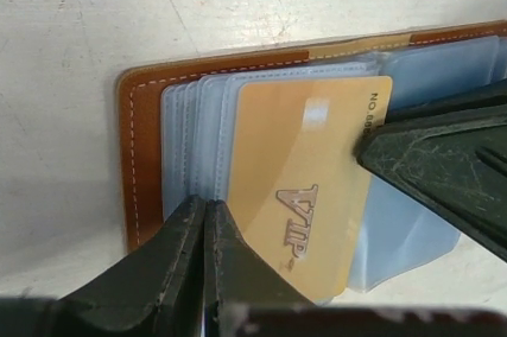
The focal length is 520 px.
The arm's lateral step to align the jaws with the wallet is 1.6 centimeters to the left.
From the end effector fingertips to the tan-gold credit card it is 3.3 centimeters.
The wallet sits 13.3 centimeters from the camera.
